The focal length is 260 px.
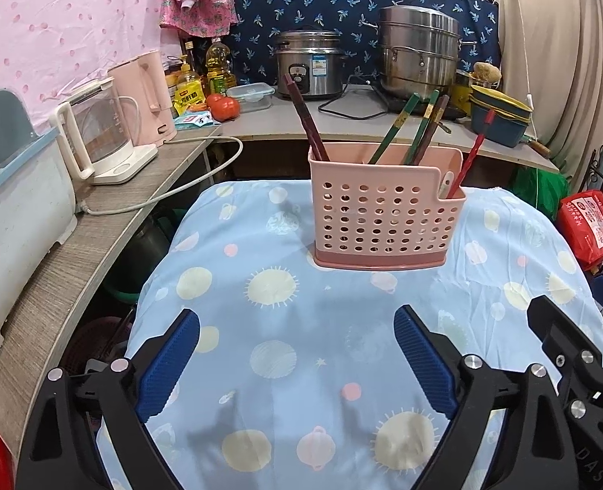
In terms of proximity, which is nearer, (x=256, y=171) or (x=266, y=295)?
(x=266, y=295)

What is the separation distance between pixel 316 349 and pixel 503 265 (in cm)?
30.5

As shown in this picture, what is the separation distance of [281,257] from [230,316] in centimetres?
10.9

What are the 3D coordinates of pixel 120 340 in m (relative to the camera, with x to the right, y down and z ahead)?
(-0.409, 0.223, 0.462)

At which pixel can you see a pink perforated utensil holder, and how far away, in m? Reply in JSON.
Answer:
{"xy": [384, 218], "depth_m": 0.280}

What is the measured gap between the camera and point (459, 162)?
0.270 m

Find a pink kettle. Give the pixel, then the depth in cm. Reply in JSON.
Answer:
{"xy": [145, 94], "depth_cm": 45.0}

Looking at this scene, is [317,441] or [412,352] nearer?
[412,352]

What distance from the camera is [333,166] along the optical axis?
0.248 metres

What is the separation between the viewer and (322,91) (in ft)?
2.583

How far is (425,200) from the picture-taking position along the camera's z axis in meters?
0.258

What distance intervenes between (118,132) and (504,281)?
741 mm

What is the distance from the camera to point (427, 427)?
7.31 inches

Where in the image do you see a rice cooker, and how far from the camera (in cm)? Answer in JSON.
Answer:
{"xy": [309, 65], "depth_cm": 71.0}

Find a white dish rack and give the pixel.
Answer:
(0,222)

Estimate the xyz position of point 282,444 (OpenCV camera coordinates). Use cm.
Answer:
(-1.5, 18.3, 18.9)

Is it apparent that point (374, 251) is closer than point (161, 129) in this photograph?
Yes

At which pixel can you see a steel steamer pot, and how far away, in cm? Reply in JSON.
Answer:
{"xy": [418, 52], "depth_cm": 55.2}

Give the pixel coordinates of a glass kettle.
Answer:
(98, 137)

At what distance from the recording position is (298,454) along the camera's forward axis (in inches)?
7.14

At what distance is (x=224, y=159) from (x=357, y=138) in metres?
0.439

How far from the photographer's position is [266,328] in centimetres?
28.1

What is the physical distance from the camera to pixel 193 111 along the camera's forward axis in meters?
0.709
